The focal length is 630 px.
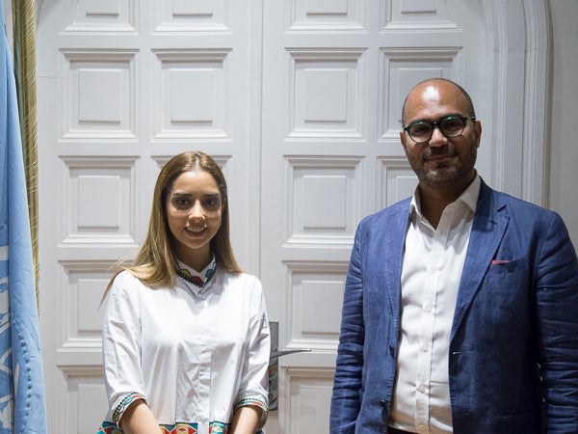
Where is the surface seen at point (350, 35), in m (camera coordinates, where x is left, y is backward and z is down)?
(-0.23, -2.41, -0.69)

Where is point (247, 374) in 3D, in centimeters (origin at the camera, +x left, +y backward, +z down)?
(12, -184, 46)

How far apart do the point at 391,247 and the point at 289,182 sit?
32.2 inches

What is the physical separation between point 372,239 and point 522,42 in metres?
1.08

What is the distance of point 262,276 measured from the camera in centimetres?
246

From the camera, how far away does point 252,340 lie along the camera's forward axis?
6.11ft

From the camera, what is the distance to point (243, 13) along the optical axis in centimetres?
243

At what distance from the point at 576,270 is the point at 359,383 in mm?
642

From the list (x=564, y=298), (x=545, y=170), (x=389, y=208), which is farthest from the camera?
(x=545, y=170)

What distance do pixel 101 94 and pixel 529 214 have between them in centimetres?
165

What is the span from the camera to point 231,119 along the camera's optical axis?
8.00 ft

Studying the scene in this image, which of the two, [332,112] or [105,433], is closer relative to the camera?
[105,433]

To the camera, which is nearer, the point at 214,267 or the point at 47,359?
the point at 214,267

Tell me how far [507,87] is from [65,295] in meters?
1.85

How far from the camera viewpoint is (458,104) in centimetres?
163

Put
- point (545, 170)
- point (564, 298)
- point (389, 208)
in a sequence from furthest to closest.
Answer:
1. point (545, 170)
2. point (389, 208)
3. point (564, 298)

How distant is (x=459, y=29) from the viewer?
2405 mm

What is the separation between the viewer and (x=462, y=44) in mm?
2399

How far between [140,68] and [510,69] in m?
1.38

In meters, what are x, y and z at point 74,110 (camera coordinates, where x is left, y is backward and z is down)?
(0.84, -2.46, -0.41)

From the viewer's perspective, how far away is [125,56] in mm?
2443

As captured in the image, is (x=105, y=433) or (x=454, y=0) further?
(x=454, y=0)

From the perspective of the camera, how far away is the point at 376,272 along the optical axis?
5.58ft
